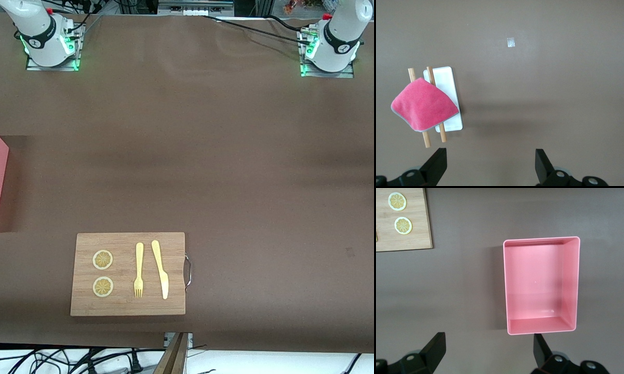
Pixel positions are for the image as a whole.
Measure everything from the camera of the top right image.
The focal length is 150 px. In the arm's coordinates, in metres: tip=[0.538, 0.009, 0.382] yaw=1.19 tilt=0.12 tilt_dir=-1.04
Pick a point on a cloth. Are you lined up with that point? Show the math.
Cloth: pixel (422, 104)
Going straight down, the gripper lands at: (506, 92)
Offset right in the picture ≈ -0.229 m
Offset up in the picture ≈ -0.007 m
Picture right, in the arm's axes = (cos(yaw), sin(yaw)) = (cos(1.19), sin(1.19)) = (0.372, 0.928)
Picture up, in the arm's axes = (-sin(yaw), cos(yaw)) = (-0.928, 0.372)
Move = offset right × picture right + offset up × picture up = -0.229 × (0.372, 0.928) + (-0.007) × (-0.928, 0.372) = (-0.079, -0.215) m
Target = tip + move = (0.538, 0.009) + (-0.079, -0.215) = (0.459, -0.206) m
Distance to move = √((-0.079)² + (-0.215)²) = 0.229 m
Lined up (within 0.02 m)? 0.229 ≥ 0.02, so no
